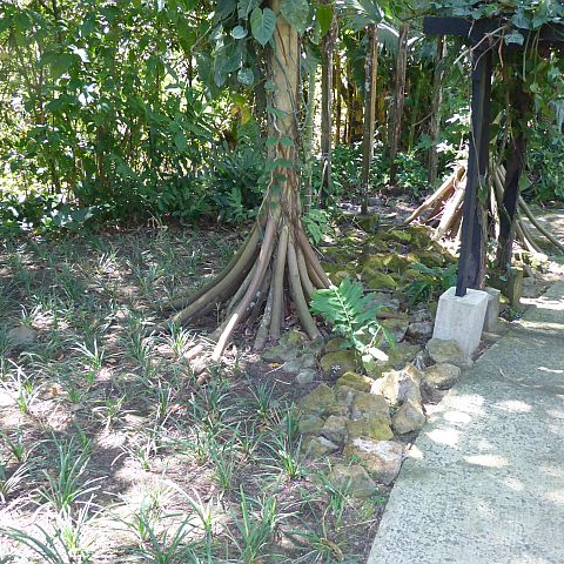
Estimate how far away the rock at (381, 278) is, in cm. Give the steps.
Edge pixels: (361, 276), (397, 286)
Actual size ≈ 28.2 cm
Size in the image = √((397 − 361)² + (286 − 276)²) = 37 px
Focal length ≈ 740 px
Depth = focal length × actual size ÷ size in the image = 740 × 28.2 ÷ 37 = 564.0 cm
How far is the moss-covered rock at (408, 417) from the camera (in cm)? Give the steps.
Edge pixels: (408, 400), (408, 433)
Actual size ≈ 16.2 cm
Size in the image = 433 − 400 = 33 px
Depth = focal length × actual size ÷ size in the image = 740 × 16.2 ÷ 33 = 363.3 cm
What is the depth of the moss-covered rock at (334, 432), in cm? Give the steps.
Edge pixels: (339, 415), (339, 446)
Actual size ≈ 14.2 cm
Size in the image = 446 − 415 = 31 px
Depth = focal length × actual size ÷ size in the image = 740 × 14.2 ÷ 31 = 339.0 cm
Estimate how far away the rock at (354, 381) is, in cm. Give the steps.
Edge pixels: (337, 379), (371, 386)
Actual size ≈ 18.8 cm
Size in the image = √((371 − 337)² + (386 − 379)²) = 35 px
Depth = focal length × actual size ÷ size in the image = 740 × 18.8 ÷ 35 = 397.5 cm
